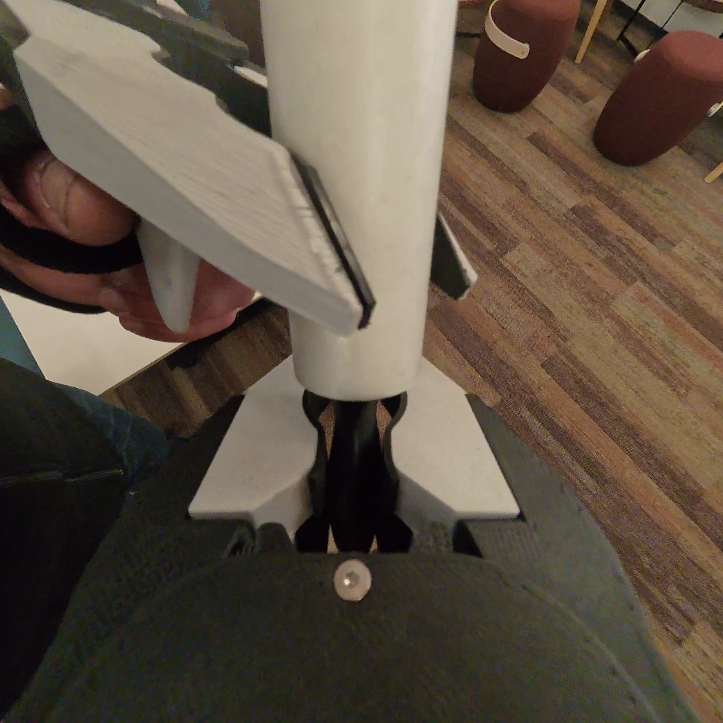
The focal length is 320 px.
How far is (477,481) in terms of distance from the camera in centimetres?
6.9

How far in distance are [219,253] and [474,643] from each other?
0.213ft

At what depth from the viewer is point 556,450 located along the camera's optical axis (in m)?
1.311

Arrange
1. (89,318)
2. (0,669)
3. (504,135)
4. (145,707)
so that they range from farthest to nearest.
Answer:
(504,135) → (89,318) → (0,669) → (145,707)

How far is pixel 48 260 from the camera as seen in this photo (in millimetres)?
78

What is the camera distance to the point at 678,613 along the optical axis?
3.780ft

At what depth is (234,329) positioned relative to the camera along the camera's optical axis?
1.380 meters

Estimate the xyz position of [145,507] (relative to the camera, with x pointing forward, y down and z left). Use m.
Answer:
(0.062, 0.029, 0.043)

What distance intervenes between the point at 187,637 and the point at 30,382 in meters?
0.446

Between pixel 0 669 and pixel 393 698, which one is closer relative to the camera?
pixel 393 698

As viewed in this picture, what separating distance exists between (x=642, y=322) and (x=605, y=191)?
808 mm

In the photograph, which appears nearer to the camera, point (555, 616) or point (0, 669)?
point (555, 616)

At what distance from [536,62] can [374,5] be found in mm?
2398

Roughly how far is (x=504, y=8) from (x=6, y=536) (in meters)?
2.527

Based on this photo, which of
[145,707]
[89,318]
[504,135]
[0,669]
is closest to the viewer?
[145,707]

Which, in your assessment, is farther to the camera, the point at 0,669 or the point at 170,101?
the point at 0,669

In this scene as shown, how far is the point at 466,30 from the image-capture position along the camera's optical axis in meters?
2.203

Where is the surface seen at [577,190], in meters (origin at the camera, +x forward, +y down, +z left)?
(1.789, -0.955, -1.203)

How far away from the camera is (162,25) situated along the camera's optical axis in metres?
0.087

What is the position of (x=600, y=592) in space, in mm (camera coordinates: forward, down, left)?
(52, 38, -39)

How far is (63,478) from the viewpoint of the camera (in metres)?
0.292

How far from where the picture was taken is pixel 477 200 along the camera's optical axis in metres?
1.716

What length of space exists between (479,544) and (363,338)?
0.143 ft
